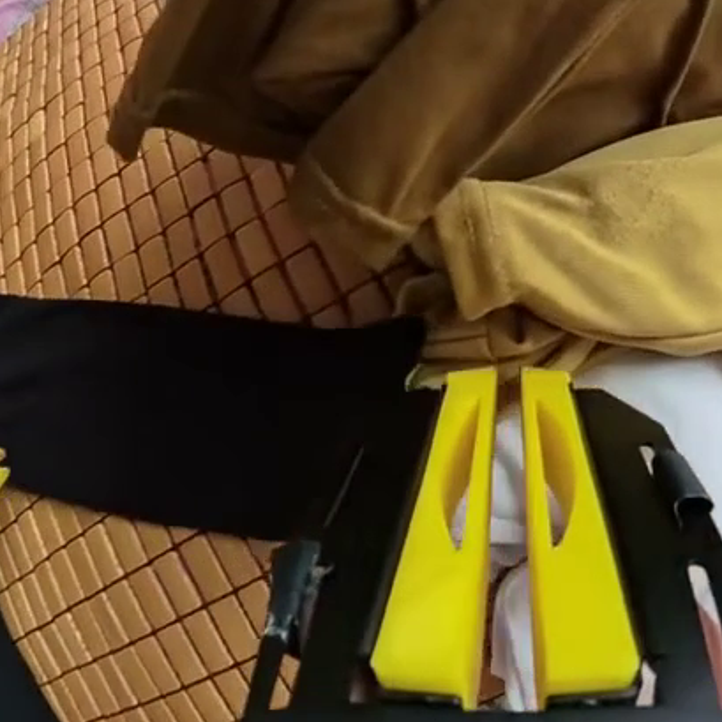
Give me the direct distance from the surface at <325, 634> to the surface at <594, 39>.
Answer: 148 mm
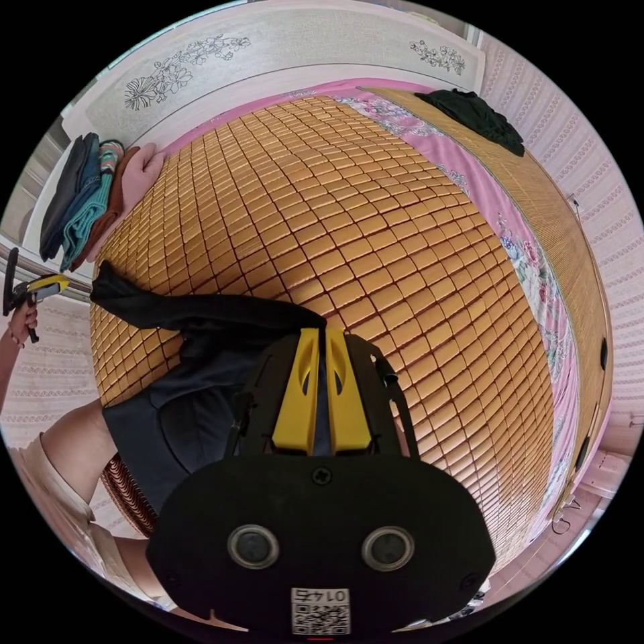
Give me the direct distance from the surface at <415, 205> to the surface at <451, 323>.
Answer: 200 mm
